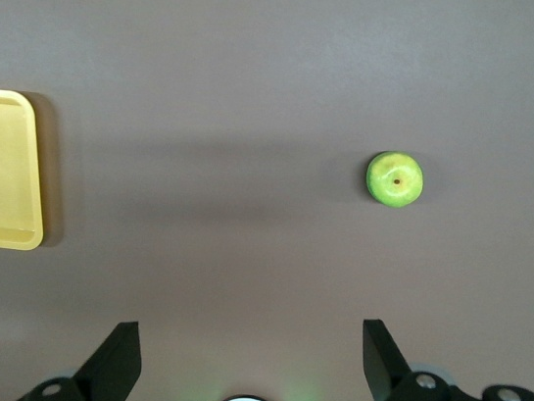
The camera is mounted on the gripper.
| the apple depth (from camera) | 0.530 m |
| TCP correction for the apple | 0.180 m right, then 0.033 m up |
